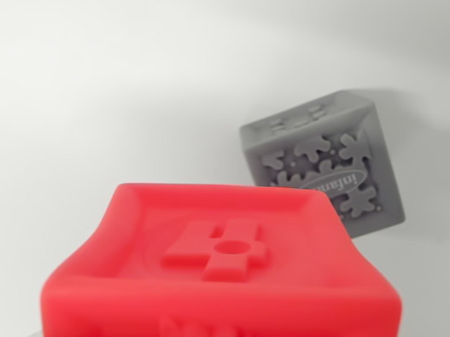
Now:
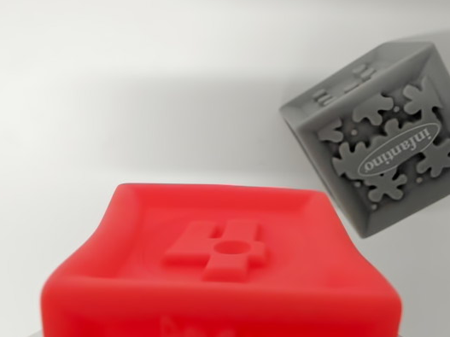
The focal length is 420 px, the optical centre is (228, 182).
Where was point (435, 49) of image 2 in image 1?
[374, 108]
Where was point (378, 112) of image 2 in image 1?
[316, 151]
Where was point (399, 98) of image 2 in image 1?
[336, 143]
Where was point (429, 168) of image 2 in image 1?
[351, 208]
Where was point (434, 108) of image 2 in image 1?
[364, 158]
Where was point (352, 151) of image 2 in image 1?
[288, 180]
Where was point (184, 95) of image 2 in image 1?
[155, 97]
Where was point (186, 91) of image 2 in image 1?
[158, 94]
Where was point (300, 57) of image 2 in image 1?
[267, 86]
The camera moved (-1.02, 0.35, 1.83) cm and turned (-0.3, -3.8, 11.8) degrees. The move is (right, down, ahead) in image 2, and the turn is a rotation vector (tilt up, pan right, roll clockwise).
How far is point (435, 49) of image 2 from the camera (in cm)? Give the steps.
Same point in image 1: (374, 108)
Lens distortion: small
Corrected for the turn = (374, 108) rotated by (0.3, 3.8, -11.8) degrees = (387, 72)
Shift in x = 387 - 435 = -48 px
Pixels from centre = 387 - 228 = 159 px
Depth = (focal length * move right - pixels from centre * move ahead) / shift = (420 * (-1.02) - 159 * 1.83) / (-48) = (-428.4 - 290.97) / (-48) = -719.37 / (-48) = 15.0 cm
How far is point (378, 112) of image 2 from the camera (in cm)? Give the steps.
Same point in image 1: (316, 151)
Lens distortion: small
Corrected for the turn = (316, 151) rotated by (0.3, 3.8, -11.8) degrees = (337, 128)
Shift in x = 337 - 378 = -41 px
Pixels from centre = 337 - 228 = 109 px
Depth = (focal length * move right - pixels from centre * move ahead) / shift = (420 * (-1.02) - 109 * 1.83) / (-41) = (-428.4 - 199.47) / (-41) = -627.87 / (-41) = 15.3 cm
